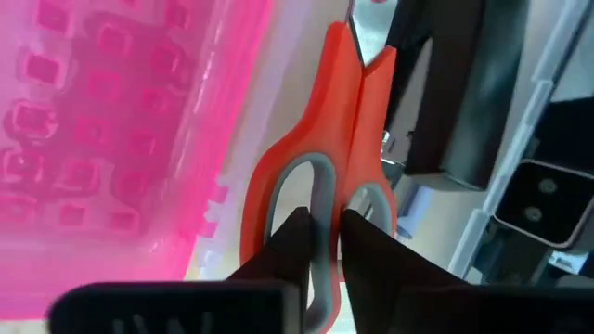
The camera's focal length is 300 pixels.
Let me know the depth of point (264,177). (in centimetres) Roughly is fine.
Estimated at 8cm.

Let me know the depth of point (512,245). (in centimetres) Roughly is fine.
Estimated at 19cm.

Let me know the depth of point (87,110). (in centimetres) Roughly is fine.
Estimated at 11cm.

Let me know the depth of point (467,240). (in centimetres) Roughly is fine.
Estimated at 20cm.

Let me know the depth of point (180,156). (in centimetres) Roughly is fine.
Estimated at 12cm.

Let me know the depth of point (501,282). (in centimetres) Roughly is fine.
Estimated at 19cm.

